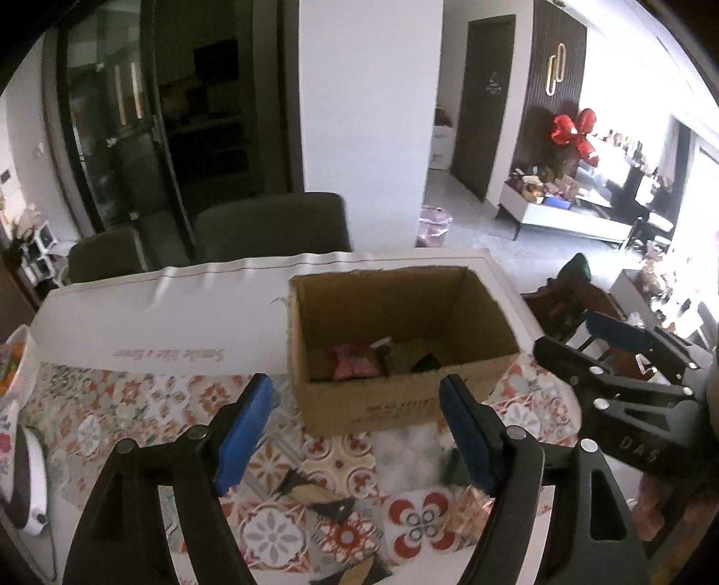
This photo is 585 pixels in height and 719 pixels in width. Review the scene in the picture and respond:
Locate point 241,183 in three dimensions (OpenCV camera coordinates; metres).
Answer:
(-0.654, -0.694, 1.366)

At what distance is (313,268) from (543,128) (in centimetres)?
246.3

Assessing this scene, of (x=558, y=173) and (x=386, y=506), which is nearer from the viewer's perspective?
(x=386, y=506)

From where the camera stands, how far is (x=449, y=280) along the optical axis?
1.151 feet

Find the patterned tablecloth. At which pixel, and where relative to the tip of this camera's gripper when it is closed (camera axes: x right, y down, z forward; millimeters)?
(134, 405), offset (-371, 131, 198)

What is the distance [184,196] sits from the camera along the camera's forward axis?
1299mm

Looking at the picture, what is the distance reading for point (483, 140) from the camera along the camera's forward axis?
88.76 inches

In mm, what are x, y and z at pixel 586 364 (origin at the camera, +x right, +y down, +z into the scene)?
(111, 28, 97)

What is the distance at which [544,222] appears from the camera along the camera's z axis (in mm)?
1887

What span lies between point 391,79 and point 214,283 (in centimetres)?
106.6

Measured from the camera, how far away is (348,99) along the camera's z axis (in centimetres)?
92.8

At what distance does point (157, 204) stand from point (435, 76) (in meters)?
1.576

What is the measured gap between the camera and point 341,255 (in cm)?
59.6

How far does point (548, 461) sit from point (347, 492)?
293 mm

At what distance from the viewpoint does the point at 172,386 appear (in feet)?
1.193

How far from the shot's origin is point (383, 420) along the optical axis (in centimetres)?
30.2

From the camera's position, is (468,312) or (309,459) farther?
(468,312)
